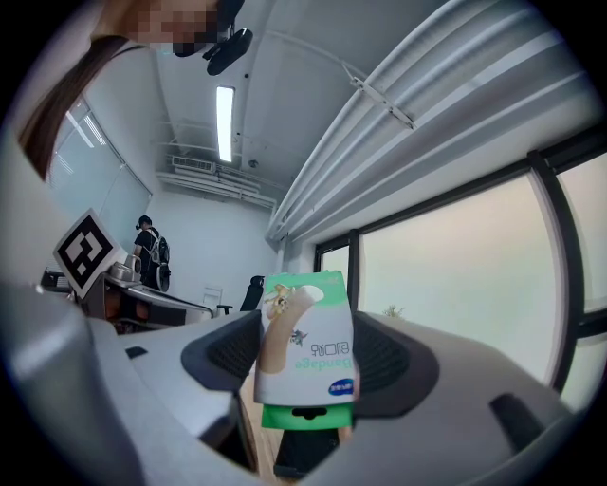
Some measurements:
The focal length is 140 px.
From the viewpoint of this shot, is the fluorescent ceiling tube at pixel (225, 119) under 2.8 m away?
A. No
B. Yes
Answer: B. Yes
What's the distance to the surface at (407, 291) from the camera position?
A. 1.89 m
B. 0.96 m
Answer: B. 0.96 m
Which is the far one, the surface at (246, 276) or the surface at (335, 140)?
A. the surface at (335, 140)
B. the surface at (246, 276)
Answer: B. the surface at (246, 276)
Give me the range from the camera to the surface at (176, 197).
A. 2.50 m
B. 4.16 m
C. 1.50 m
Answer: A. 2.50 m
